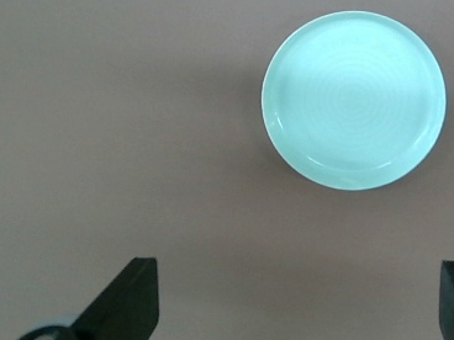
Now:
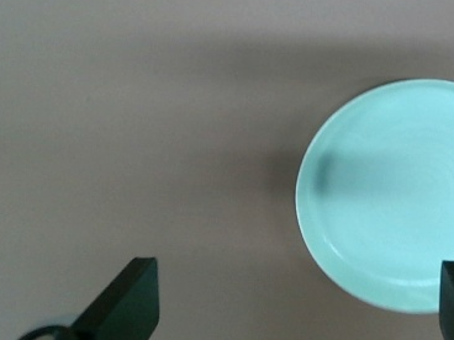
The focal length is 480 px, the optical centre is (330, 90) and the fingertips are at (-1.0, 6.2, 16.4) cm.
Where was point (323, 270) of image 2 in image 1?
[281, 157]
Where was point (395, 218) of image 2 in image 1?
[335, 121]
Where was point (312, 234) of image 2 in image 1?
[276, 133]
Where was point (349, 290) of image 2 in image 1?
[302, 172]
